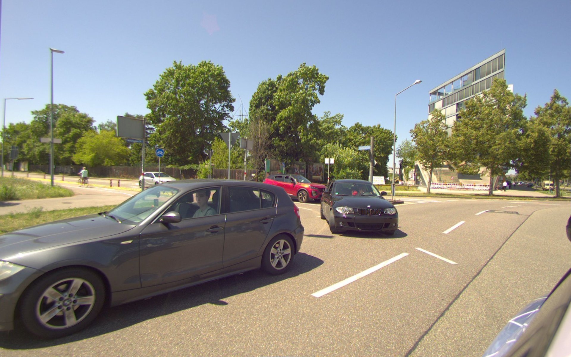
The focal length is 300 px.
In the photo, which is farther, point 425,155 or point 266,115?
point 266,115

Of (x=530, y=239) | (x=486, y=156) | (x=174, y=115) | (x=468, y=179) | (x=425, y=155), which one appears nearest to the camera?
(x=530, y=239)

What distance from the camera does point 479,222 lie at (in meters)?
9.78

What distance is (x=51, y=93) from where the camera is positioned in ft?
56.5

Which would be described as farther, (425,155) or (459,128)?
(459,128)

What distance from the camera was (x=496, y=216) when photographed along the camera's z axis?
452 inches

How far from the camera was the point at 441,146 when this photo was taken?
28928mm

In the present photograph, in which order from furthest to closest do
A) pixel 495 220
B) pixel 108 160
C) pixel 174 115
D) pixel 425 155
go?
pixel 108 160
pixel 174 115
pixel 425 155
pixel 495 220

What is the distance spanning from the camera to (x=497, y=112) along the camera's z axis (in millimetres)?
32943

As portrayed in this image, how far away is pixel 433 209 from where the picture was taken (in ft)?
46.8

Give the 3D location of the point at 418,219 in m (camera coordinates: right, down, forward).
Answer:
(4.86, 1.51, 10.46)

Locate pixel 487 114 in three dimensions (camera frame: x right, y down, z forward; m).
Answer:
(22.23, -6.28, 31.83)

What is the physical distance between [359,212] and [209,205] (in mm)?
4293

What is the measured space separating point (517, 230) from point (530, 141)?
29.1m

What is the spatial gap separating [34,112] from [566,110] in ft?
300

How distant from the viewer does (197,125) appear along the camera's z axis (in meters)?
57.5

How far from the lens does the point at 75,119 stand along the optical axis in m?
56.9

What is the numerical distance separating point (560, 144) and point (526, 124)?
655cm

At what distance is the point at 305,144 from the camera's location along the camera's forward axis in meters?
35.9

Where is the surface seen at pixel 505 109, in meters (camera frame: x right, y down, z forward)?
(25.40, -7.17, 33.52)

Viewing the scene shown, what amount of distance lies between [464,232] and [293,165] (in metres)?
30.5

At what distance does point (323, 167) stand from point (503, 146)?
72.6ft
